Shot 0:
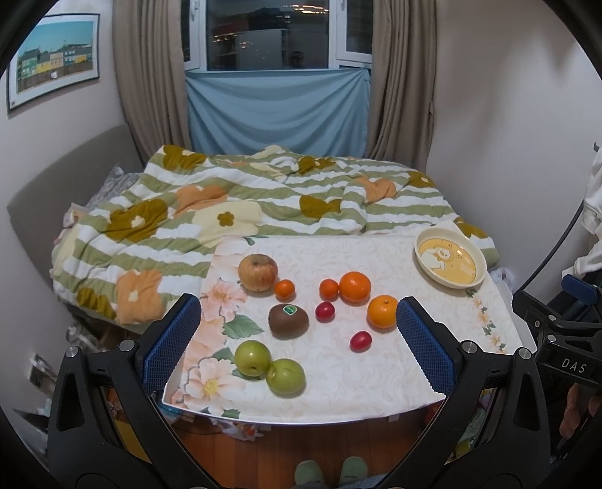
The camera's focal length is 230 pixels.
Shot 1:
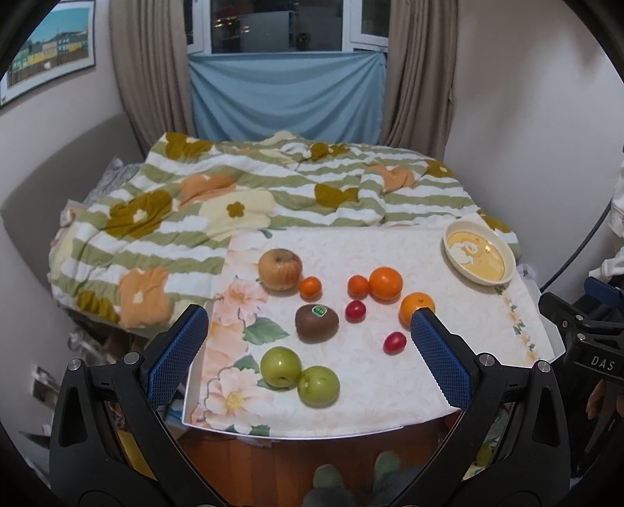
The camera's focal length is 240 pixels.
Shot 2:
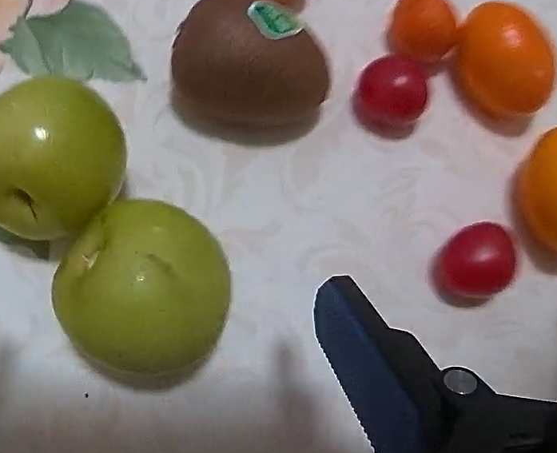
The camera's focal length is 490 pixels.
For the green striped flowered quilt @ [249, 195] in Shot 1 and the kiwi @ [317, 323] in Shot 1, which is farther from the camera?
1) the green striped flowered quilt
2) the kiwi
1) the green striped flowered quilt
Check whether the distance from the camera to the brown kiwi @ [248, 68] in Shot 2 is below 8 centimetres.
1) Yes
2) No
2) No
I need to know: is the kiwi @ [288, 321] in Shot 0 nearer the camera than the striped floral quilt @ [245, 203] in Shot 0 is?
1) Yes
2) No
1) Yes
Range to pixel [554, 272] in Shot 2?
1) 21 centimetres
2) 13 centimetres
1) 21 centimetres
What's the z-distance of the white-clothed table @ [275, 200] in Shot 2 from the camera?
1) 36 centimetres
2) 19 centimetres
2) 19 centimetres
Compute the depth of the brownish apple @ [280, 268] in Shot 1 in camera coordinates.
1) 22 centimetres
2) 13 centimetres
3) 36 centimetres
3) 36 centimetres
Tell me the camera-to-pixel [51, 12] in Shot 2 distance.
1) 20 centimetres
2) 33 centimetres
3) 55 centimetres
1) 20 centimetres
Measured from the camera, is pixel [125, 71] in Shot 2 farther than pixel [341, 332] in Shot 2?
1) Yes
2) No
1) Yes
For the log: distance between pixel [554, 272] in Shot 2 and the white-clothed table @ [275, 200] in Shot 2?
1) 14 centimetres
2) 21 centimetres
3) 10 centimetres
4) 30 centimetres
1) 14 centimetres
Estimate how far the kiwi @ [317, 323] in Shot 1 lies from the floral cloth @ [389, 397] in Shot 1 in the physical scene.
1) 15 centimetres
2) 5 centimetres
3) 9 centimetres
1) 15 centimetres
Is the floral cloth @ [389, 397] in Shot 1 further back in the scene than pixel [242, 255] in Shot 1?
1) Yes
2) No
2) No
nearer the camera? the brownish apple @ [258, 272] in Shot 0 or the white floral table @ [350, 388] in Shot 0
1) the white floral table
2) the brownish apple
1) the white floral table
